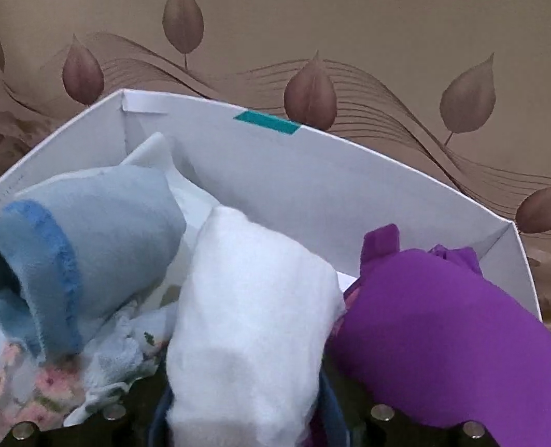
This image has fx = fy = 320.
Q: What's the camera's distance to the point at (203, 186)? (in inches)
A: 9.2 in
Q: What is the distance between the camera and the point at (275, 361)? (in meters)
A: 0.082 m
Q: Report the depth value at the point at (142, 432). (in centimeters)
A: 6.1 cm
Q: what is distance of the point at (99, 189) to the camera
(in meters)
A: 0.103 m
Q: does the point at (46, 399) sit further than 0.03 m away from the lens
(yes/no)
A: yes
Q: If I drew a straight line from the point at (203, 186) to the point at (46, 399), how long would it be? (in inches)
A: 7.2 in
